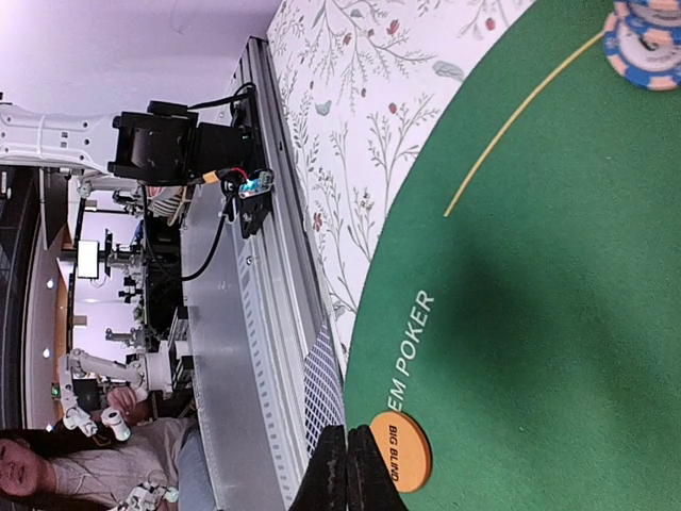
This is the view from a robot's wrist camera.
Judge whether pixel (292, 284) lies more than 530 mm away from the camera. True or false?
False.
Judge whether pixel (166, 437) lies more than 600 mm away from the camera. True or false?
True.
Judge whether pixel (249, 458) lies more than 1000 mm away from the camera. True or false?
False.
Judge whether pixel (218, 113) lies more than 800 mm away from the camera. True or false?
False.
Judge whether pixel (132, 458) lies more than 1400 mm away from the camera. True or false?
False.
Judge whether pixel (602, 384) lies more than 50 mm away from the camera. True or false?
True.
